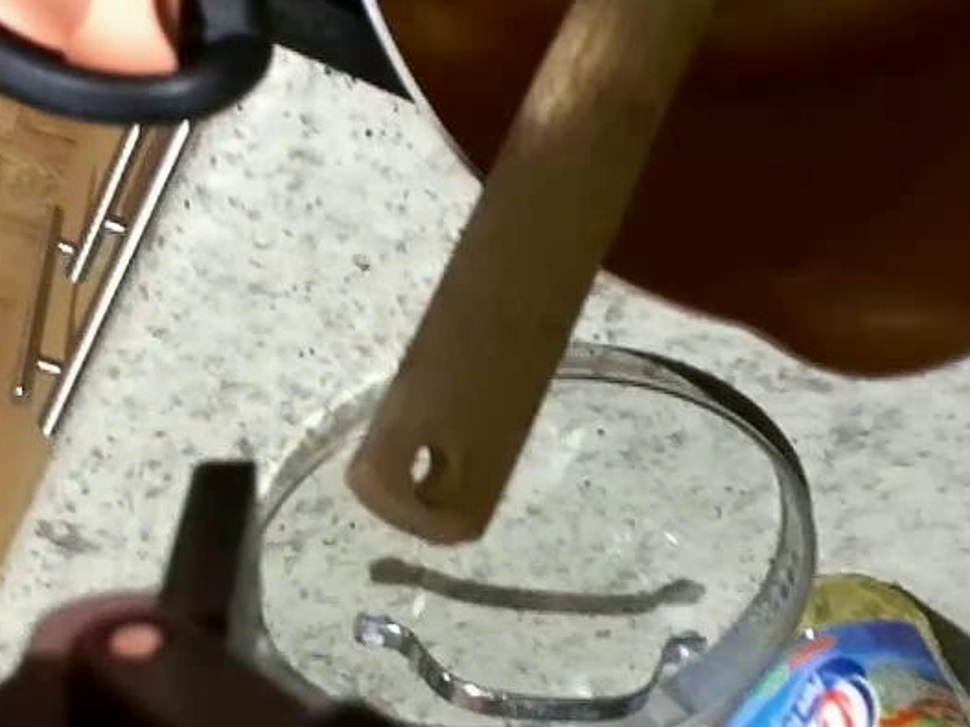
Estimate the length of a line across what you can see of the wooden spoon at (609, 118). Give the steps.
Actual size ≈ 2.3 cm
Edges: (530, 82), (654, 139)
Apparent size = sqrt((654 - 530)^2 + (139 - 82)^2) = 136 px
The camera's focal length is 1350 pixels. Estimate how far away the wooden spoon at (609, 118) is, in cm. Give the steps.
Distance from the camera = focal length * actual size / apparent size = 1350 * 2.3 / 136 = 22.8 cm
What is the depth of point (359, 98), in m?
0.422
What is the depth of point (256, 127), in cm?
42.6
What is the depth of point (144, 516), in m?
0.519
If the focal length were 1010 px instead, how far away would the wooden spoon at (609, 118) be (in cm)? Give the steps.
Distance from the camera = focal length * actual size / apparent size = 1010 * 2.3 / 136 = 17.1 cm
